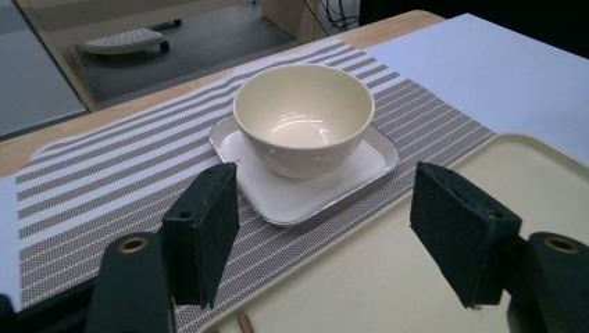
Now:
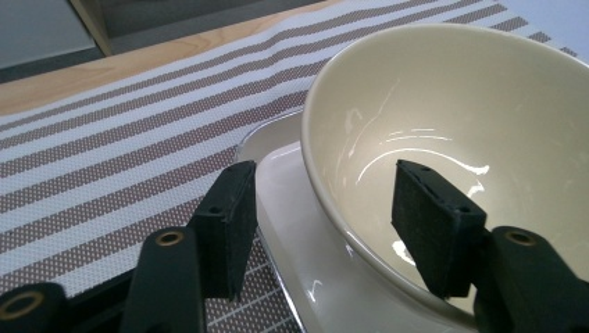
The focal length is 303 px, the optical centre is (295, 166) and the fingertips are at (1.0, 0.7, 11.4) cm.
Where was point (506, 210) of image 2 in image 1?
[334, 134]
